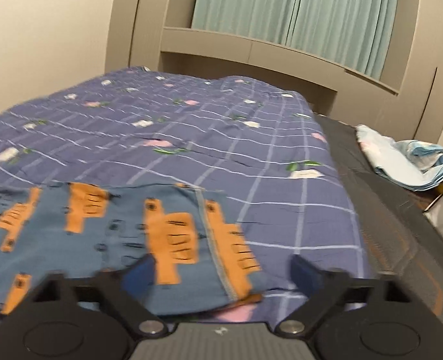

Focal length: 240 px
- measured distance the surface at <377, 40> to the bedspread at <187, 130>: 2.118 m
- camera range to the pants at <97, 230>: 0.195 m
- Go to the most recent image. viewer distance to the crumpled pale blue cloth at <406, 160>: 0.702 m
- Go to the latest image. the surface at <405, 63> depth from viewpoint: 1.222 m
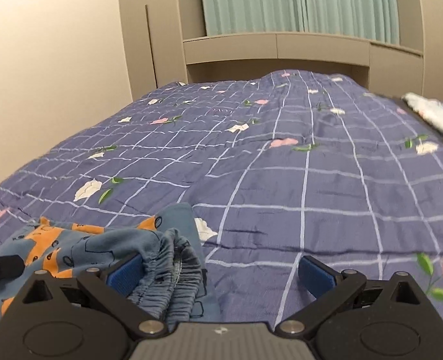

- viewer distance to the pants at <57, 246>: 0.154 m
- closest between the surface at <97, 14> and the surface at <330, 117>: the surface at <330, 117>
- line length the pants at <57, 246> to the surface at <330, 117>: 0.494 m
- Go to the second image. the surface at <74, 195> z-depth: 0.290 m
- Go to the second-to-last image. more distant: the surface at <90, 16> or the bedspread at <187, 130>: the surface at <90, 16>
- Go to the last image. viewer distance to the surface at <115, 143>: 0.470 m
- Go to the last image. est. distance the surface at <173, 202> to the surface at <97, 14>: 1.892 m
